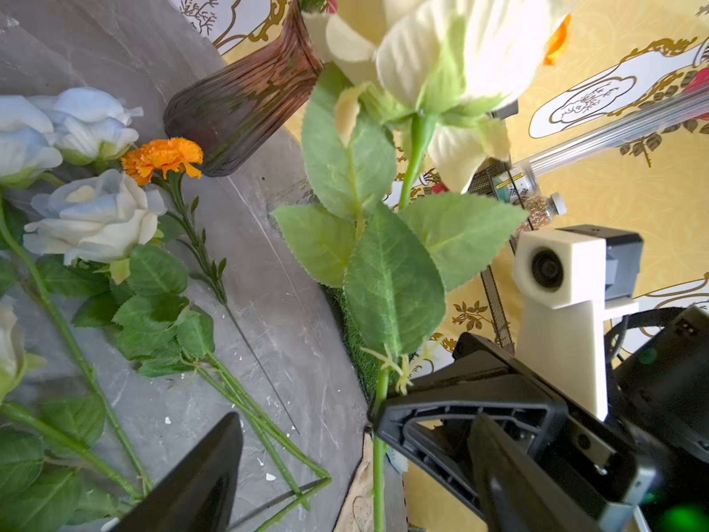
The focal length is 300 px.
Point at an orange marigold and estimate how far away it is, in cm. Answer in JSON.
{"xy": [169, 155], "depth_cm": 29.6}
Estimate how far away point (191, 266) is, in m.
0.35
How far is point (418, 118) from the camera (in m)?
0.10
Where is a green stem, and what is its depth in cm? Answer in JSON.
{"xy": [14, 410], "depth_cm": 17.8}
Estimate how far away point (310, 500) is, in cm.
39.9
